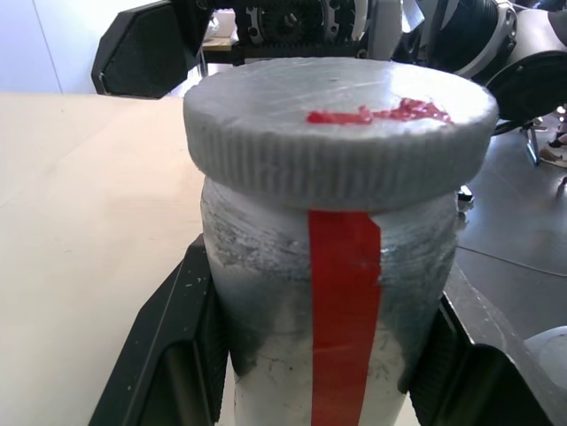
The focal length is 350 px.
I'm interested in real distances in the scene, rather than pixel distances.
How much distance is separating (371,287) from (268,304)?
0.66 inches

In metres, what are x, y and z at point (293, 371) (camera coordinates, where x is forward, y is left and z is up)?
(0.063, -0.002, -0.028)

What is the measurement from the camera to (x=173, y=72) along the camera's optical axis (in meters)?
0.121

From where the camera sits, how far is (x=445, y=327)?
6.1cm

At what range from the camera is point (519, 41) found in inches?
9.40

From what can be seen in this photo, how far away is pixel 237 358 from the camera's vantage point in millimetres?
72

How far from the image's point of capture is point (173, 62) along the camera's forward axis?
12.0 cm

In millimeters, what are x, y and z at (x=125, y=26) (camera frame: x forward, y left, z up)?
(96, 43, 52)

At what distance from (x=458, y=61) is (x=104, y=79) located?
0.784 feet

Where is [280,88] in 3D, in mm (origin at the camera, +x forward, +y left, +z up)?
(62, 0, 22)

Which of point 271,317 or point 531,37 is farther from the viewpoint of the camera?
point 531,37

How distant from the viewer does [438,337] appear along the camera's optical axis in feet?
0.208

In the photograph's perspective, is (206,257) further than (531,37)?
No

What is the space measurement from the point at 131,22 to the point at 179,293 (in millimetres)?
79

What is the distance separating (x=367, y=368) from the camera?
6.2 cm

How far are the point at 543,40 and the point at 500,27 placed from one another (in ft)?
0.106

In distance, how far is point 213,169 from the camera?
0.054m

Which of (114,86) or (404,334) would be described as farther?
(114,86)

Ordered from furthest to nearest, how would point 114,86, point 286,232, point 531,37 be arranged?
point 531,37, point 114,86, point 286,232

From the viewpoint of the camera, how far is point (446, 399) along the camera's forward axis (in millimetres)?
62

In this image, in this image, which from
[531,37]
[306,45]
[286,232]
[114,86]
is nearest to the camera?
[286,232]

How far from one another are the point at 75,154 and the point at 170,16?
0.375m
